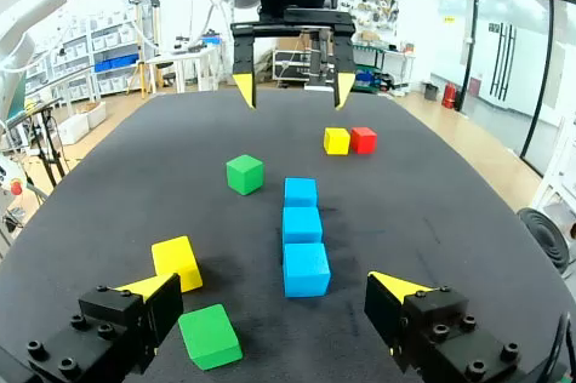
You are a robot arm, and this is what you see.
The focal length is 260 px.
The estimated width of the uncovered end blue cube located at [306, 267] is 3.1 centimeters.
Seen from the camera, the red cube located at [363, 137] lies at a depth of 35.9 centimeters.
